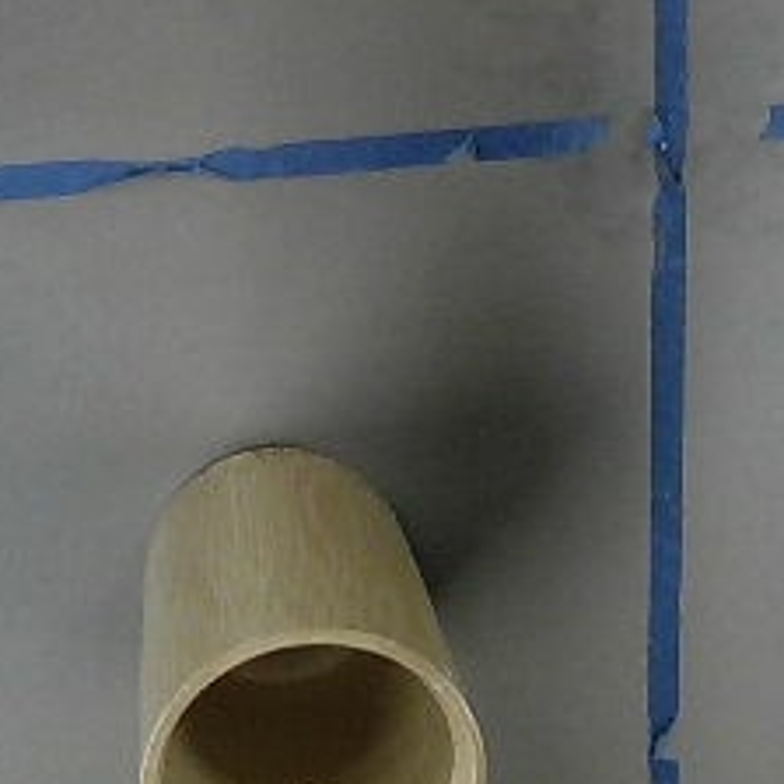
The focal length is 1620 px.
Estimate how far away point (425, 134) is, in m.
0.461
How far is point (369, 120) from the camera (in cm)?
45.9
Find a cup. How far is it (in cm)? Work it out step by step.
Pixel: (243, 621)
Edges: (141, 686), (456, 686)
Span in the image = 456 − 141 = 315 px
Actual span ≈ 7.6 cm
Depth = focal length × actual span / span in the image = 1620 × 7.6 / 315 = 39.1 cm
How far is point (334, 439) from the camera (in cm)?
48.8
